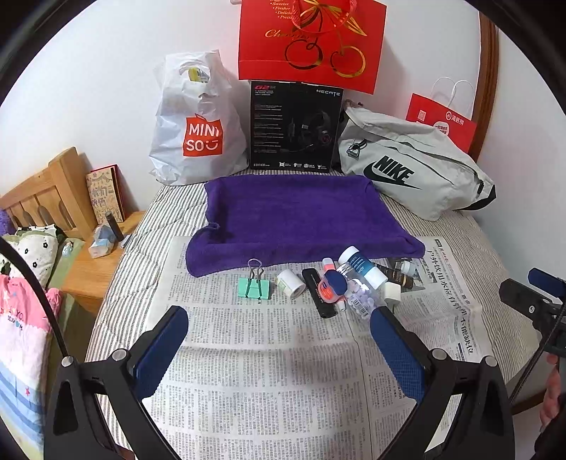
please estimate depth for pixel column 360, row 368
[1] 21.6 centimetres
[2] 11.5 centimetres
1

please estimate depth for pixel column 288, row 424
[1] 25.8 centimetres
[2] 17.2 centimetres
2

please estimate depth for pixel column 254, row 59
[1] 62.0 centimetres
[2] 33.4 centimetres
2

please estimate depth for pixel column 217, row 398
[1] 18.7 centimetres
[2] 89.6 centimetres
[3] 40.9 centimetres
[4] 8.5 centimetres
1

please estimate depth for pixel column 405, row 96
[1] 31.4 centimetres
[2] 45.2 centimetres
2

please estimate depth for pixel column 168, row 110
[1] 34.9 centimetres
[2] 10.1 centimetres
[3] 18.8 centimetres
1

